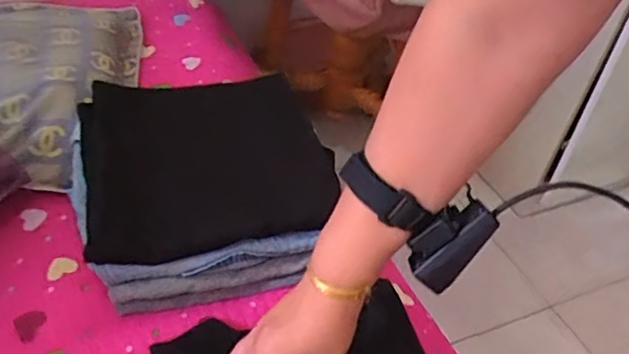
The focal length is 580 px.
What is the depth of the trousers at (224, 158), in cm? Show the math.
Opposite edges: (82, 170), (335, 170)
Actual size ≈ 27.3 cm
Size in the image = 335 - 82 = 253 px
Depth = focal length * actual size / size in the image = 580 * 27.3 / 253 = 62.6 cm
